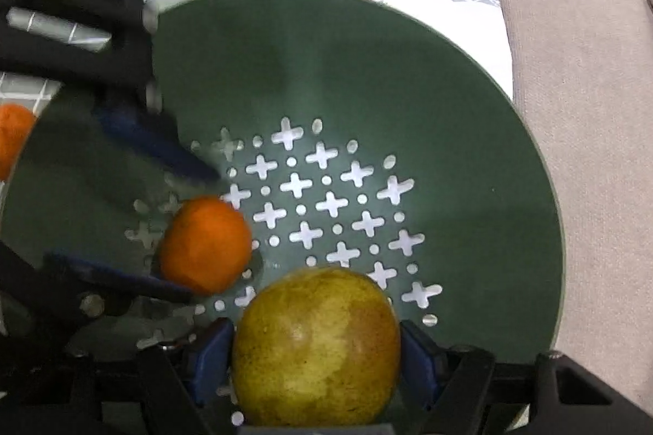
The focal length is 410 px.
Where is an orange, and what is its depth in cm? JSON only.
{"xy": [205, 250], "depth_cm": 15.5}
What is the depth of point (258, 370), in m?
0.114
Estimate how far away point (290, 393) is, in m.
0.109
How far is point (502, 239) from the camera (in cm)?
14.4
